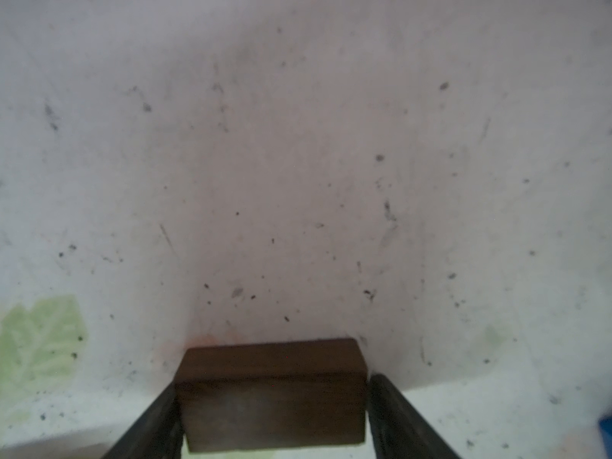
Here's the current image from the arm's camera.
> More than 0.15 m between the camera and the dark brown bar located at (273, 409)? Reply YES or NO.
NO.
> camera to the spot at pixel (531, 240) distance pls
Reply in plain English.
0.088 m or so.
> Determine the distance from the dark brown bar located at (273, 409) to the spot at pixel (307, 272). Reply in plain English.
That's roughly 0.041 m.
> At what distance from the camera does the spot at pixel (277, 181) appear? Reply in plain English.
Roughly 0.076 m from the viewpoint.
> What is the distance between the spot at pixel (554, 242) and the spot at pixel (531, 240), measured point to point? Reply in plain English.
Approximately 0.007 m.
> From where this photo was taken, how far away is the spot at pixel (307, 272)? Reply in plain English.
0.084 m.
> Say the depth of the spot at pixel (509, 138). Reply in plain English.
Close to 0.080 m.
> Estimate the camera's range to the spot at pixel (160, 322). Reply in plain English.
About 0.083 m from the camera.
